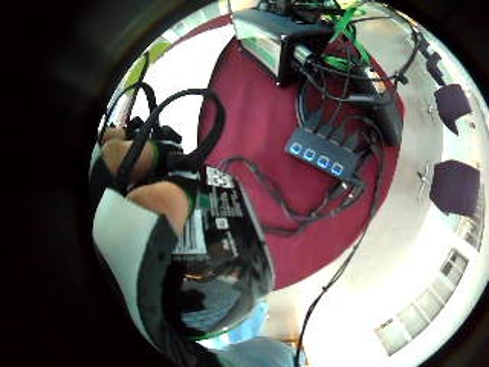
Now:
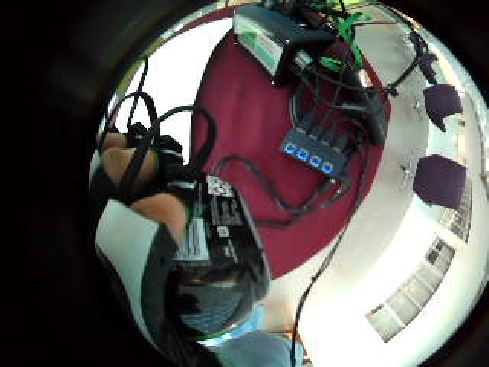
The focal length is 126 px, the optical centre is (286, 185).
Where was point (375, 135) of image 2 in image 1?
[389, 134]
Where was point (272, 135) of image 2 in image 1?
[278, 136]
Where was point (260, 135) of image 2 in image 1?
[266, 136]
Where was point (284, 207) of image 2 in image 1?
[292, 213]
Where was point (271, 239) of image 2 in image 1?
[277, 247]
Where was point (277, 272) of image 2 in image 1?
[284, 283]
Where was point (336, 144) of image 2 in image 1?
[347, 144]
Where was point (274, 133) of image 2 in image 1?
[280, 134]
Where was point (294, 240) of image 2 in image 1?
[301, 250]
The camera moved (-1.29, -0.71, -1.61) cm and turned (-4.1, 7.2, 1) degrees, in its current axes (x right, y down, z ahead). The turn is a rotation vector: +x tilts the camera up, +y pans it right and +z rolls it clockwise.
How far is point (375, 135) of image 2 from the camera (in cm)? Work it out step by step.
In image 1: (389, 134)
Lens distortion: too large to triangulate
Depth by eye ≈ 18.7 cm
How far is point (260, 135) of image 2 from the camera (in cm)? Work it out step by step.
In image 1: (266, 136)
Lens distortion: small
Corrected for the turn = (266, 136) rotated by (4.1, -7.2, -1) degrees = (247, 124)
Shift in x = 247 - 260 = -13 px
Pixels from centre = 247 - 286 = -39 px
Depth = (focal length · move right - pixels from centre · move ahead) / shift = (126 · (-1.29) - (-39) · (-1.61)) / (-13) = (-162.54 - 62.79) / (-13) = -225.33 / (-13) = 17.3 cm
